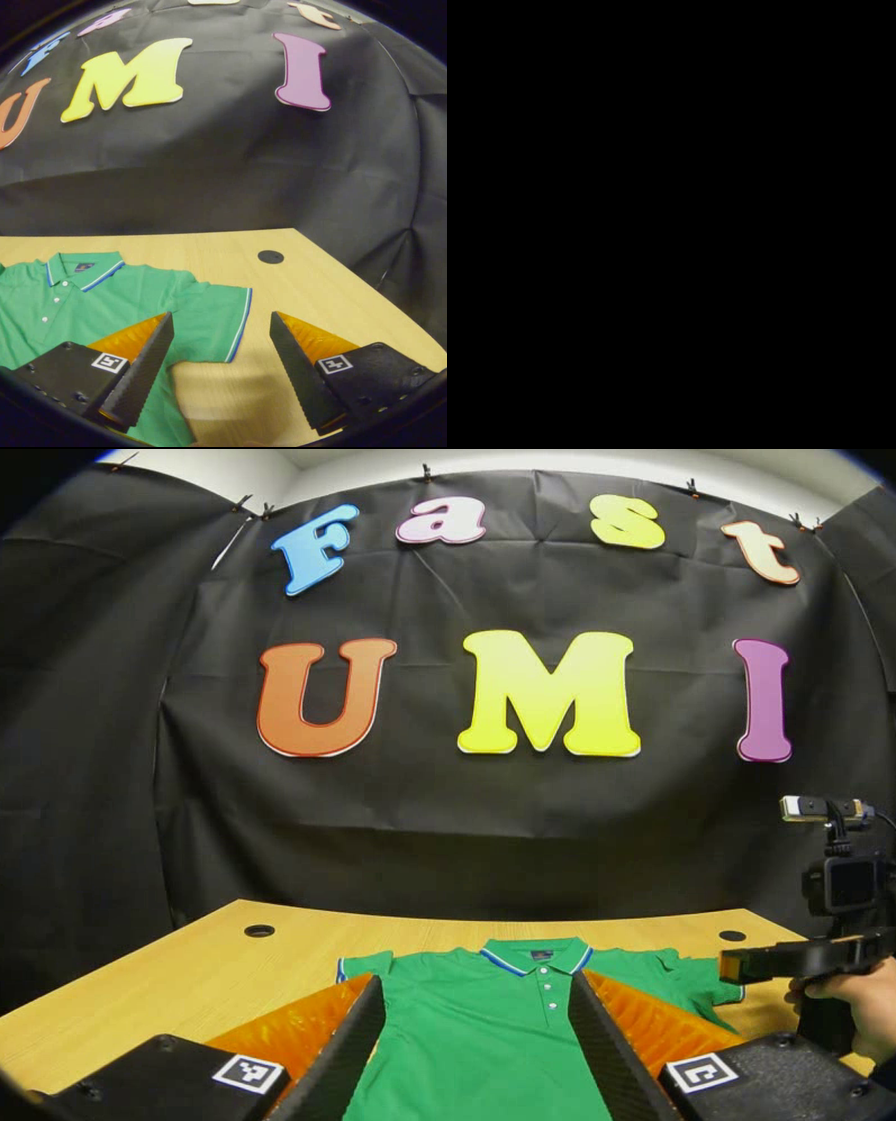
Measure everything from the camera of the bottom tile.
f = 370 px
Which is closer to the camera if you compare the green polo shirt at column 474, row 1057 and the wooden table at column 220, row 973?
green polo shirt
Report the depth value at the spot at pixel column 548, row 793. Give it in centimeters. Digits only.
62.4
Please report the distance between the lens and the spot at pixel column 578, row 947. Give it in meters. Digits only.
0.465
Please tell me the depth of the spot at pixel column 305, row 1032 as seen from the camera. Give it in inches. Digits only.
3.3
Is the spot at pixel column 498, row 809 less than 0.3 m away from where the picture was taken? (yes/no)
no
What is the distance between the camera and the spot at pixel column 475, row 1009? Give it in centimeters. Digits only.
34.0
